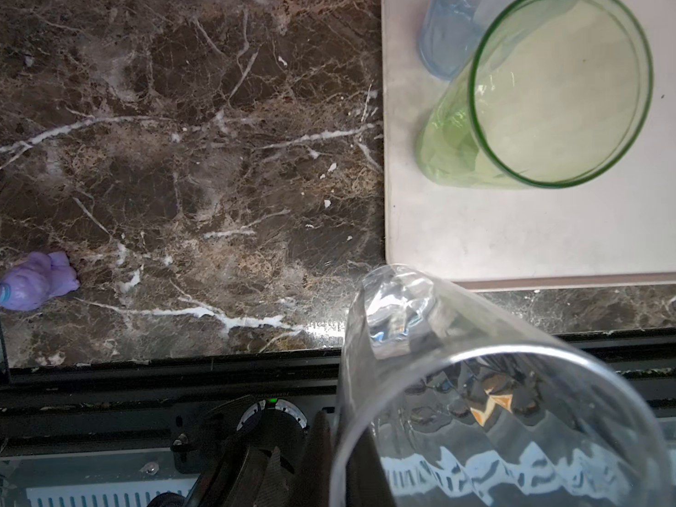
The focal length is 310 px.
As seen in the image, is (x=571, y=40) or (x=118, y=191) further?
(x=118, y=191)

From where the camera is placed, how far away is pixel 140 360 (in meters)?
0.298

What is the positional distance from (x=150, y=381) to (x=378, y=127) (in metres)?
0.312

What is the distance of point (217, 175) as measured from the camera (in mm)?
279

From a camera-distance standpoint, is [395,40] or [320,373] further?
[320,373]

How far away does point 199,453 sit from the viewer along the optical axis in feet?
0.966

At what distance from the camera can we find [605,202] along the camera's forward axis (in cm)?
28.2

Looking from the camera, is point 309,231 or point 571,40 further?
point 309,231

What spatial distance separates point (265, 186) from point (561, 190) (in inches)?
10.62

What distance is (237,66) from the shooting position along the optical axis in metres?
0.269

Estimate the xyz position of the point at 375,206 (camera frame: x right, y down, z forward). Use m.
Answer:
(0.034, -0.041, 0.284)

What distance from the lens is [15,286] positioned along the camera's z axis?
0.235 metres

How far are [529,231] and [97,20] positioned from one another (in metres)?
0.419

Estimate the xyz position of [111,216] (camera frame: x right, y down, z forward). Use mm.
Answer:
(-207, -32, 282)

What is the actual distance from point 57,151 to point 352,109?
26.7 centimetres

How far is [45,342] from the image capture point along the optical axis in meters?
0.294

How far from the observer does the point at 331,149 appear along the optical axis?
278 millimetres

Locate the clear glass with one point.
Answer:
(501, 413)
